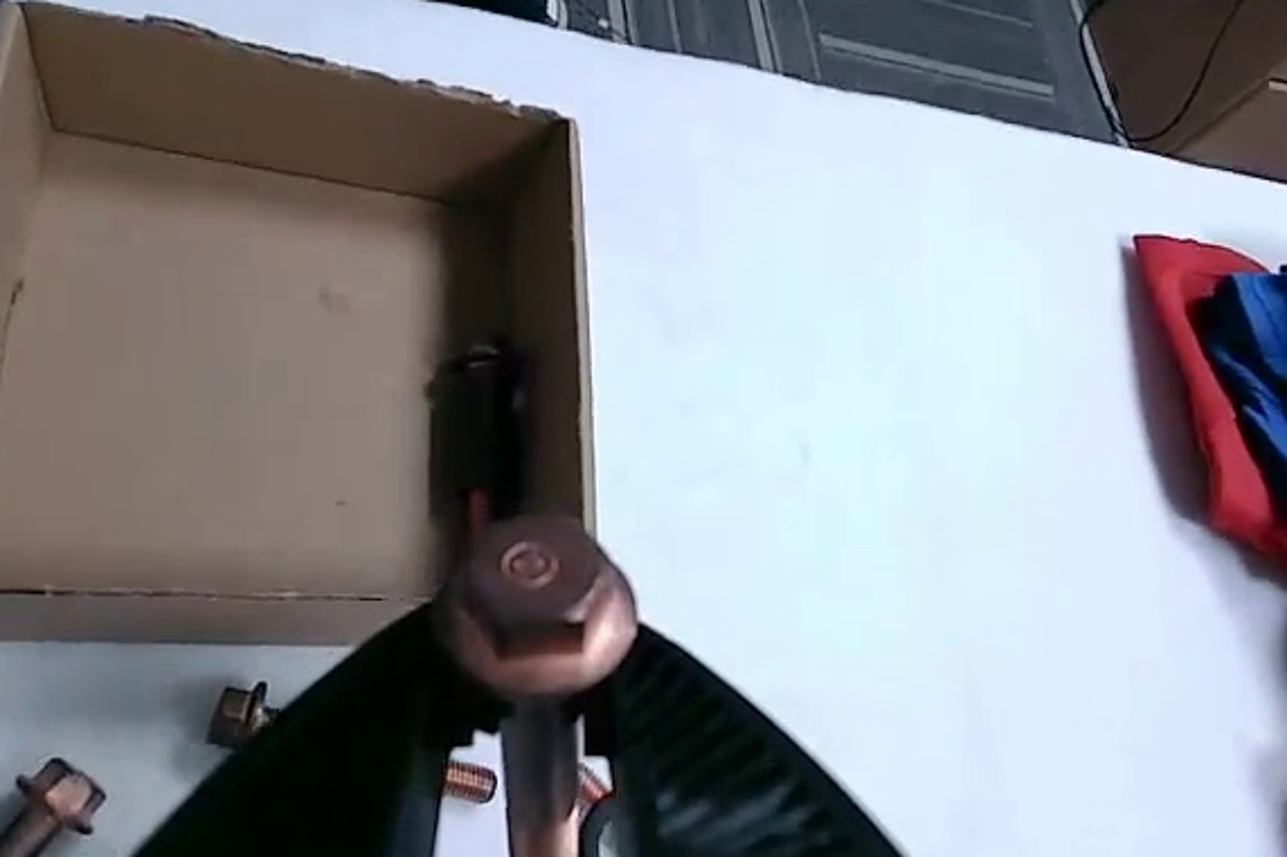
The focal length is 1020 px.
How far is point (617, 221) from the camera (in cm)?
39.6
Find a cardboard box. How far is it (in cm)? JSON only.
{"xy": [221, 255], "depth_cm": 33.0}
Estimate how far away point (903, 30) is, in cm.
179.6
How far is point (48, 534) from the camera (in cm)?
28.0
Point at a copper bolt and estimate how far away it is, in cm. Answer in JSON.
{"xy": [61, 795], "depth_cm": 24.9}
